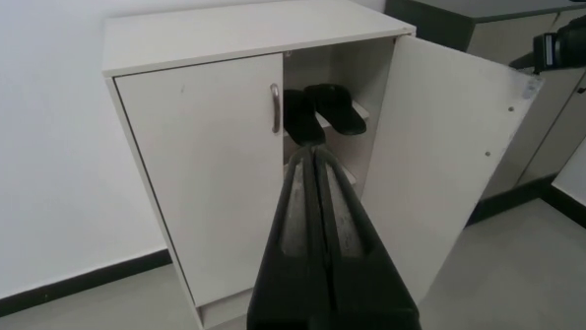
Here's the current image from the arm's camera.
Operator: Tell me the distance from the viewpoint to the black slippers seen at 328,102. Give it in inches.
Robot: 26.6 inches or so.
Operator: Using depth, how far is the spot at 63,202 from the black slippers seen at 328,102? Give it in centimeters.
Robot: ~62.7 centimeters
